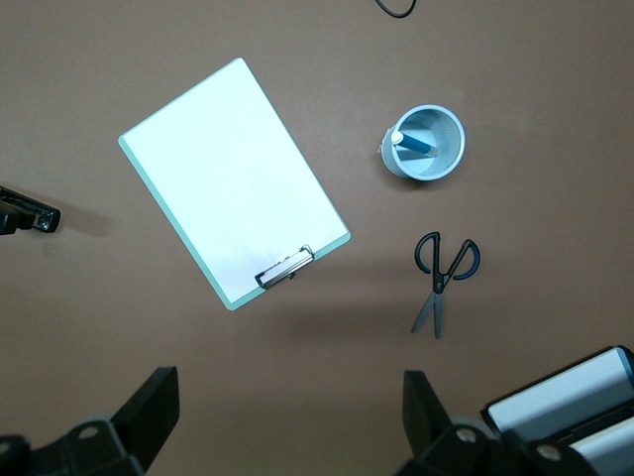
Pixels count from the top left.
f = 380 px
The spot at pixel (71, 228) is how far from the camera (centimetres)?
Approximately 58.4 cm.
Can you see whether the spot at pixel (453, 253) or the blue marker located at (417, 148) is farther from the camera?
That's the spot at pixel (453, 253).
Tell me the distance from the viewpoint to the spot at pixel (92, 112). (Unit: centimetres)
56.3 cm.
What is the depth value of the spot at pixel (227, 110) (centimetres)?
Roughly 55.7 cm.
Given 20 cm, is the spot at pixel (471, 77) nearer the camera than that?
Nope.
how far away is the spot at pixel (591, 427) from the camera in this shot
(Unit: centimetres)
Around 49.0 cm.
